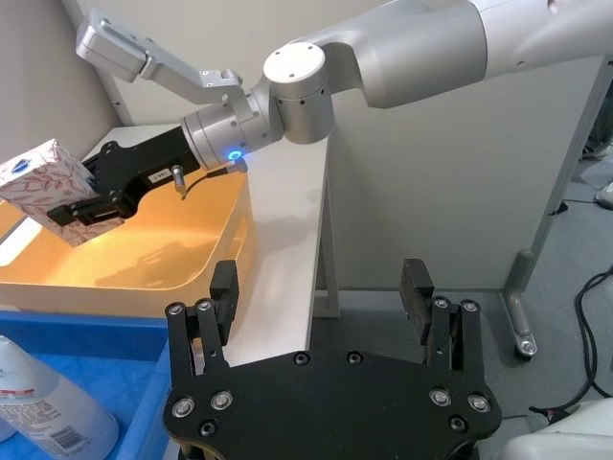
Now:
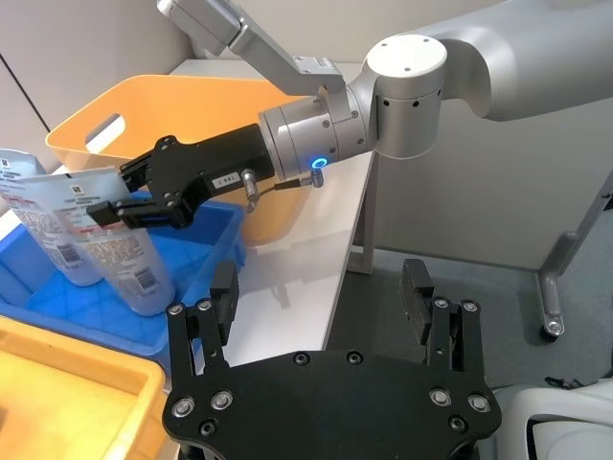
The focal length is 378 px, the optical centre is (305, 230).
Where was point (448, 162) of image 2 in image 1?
[399, 199]
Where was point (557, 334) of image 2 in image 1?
[531, 354]
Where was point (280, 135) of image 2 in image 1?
moved
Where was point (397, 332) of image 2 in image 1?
hidden
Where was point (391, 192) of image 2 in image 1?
[347, 234]
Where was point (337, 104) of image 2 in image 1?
moved
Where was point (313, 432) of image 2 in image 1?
on the gripper
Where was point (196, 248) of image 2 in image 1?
[135, 367]
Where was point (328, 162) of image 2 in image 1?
moved
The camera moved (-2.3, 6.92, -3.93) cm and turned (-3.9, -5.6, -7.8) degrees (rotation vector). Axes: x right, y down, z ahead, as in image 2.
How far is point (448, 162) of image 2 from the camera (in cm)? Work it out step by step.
Same point in image 1: (399, 199)
Lens distortion: small
With the camera's turn undone = (399, 199) rotated by (3.9, 5.6, 7.8) degrees = (445, 188)
Shift in y = 188 - 162 = 26 px
Pixels from centre = 188 - 230 = -42 px
Depth = (focal length × move down - pixels from centre × move ahead) / shift = (378 × 6.92 - (-42) × (-3.93)) / 26 = (2615.76 - 165.06) / 26 = 2450.7 / 26 = 94.3 cm
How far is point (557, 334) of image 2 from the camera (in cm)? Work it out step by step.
Same point in image 1: (531, 354)
Lens distortion: small
With the camera's turn undone = (531, 354) rotated by (3.9, 5.6, 7.8) degrees = (560, 366)
Shift in y = 366 - 334 = 32 px
Pixels from centre = 366 - 230 = 136 px
Depth = (focal length × move down - pixels from centre × move ahead) / shift = (378 × 6.92 - 136 × (-3.93)) / 32 = (2615.76 - (-534.48)) / 32 = 3150.24 / 32 = 98.4 cm
